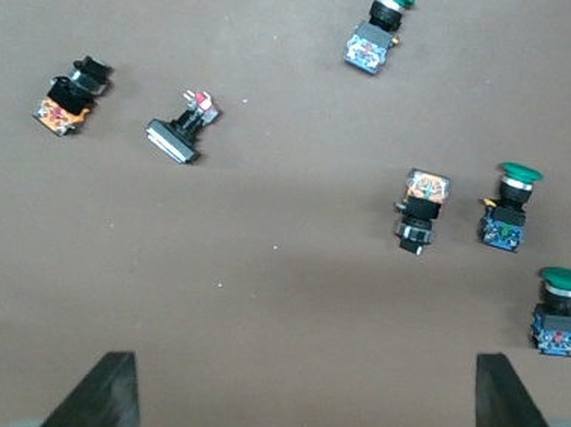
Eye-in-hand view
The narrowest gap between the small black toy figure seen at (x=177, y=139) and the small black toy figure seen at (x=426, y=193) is 18.3 centimetres.
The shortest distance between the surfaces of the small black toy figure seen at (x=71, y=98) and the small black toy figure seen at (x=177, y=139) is 5.8 centimetres.
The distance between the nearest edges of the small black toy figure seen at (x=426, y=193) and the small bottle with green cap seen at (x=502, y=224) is 3.3 centimetres.
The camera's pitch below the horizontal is 77°.
